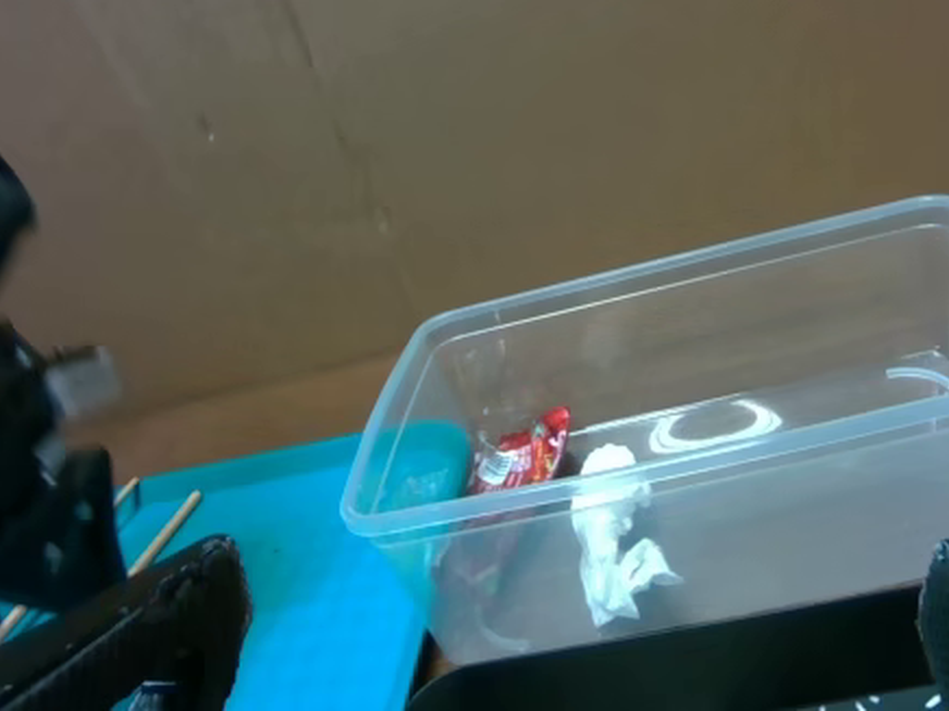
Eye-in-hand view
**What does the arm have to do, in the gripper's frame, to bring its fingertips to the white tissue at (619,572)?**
Right by 1.4 centimeters / down by 14.3 centimeters / forward by 14.7 centimeters

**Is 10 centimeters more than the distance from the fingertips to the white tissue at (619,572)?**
No

